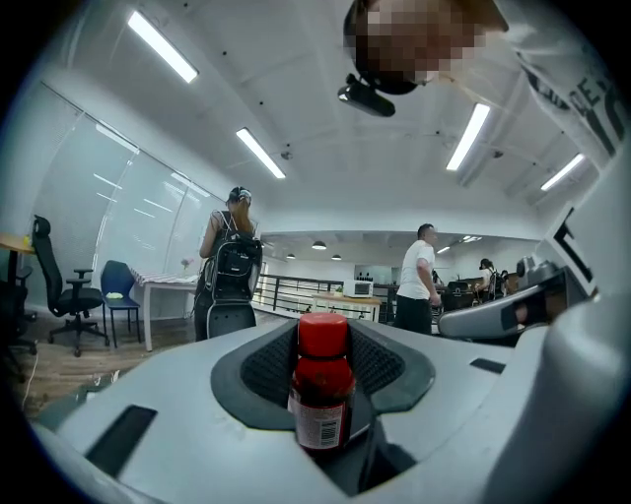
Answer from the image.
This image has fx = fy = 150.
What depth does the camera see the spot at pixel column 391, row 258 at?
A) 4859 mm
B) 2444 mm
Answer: A) 4859 mm
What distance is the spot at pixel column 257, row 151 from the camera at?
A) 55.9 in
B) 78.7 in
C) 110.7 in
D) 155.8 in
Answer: B) 78.7 in
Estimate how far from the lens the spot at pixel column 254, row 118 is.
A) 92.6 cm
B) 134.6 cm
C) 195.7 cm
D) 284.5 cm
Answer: C) 195.7 cm
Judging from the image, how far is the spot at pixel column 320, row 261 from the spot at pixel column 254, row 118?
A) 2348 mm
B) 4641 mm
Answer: B) 4641 mm
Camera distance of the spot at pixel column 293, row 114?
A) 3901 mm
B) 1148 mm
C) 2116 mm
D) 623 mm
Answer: C) 2116 mm
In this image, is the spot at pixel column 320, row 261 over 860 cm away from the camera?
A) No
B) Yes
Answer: A) No
